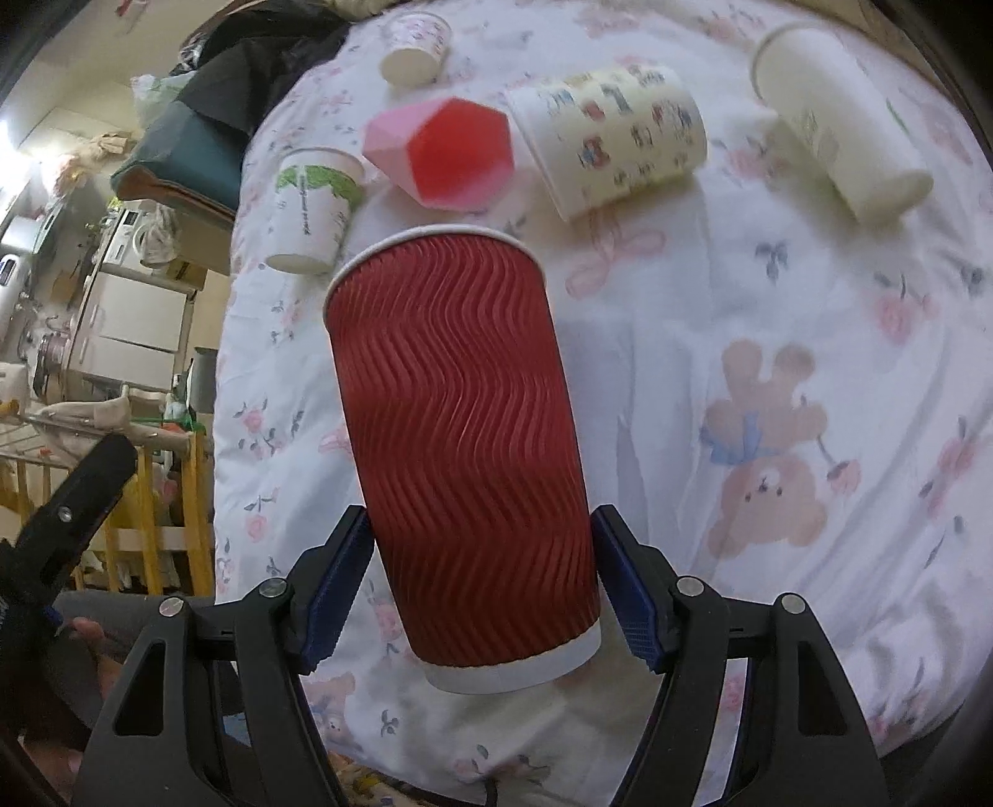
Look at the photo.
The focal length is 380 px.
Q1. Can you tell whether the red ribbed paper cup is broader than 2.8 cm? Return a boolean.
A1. true

